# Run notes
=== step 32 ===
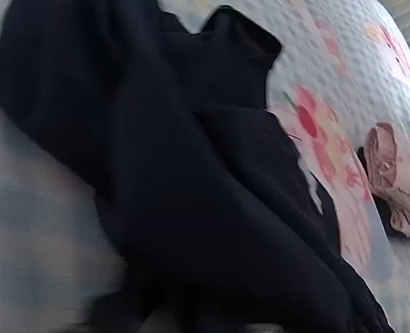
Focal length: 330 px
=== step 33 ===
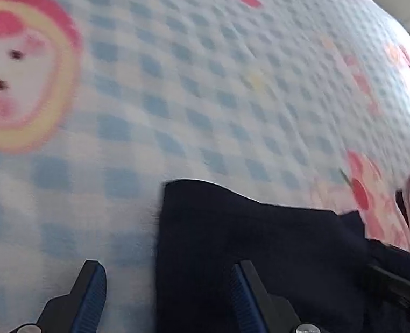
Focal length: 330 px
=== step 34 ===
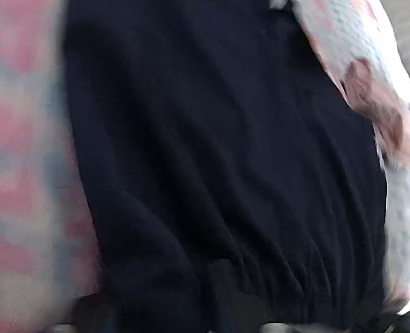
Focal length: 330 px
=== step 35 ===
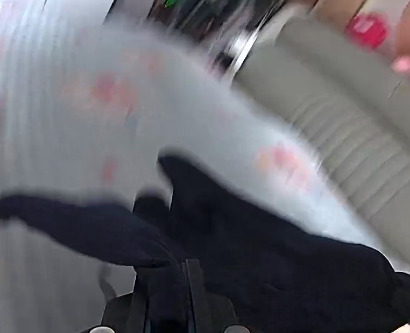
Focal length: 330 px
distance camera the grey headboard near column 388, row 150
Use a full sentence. In camera coordinates, the grey headboard near column 388, row 150 has a depth of 93.4 cm.
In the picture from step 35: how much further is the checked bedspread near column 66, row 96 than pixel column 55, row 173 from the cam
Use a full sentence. The camera's distance to the checked bedspread near column 66, row 96 is greater than its distance to pixel column 55, row 173 by 19.8 cm.
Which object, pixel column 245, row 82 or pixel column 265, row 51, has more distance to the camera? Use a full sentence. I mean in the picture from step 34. Looking at pixel column 245, row 82 and pixel column 265, row 51, the one further back is pixel column 265, row 51.
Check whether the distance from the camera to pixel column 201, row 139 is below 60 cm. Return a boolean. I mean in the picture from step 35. False
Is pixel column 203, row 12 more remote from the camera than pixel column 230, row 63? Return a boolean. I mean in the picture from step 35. True
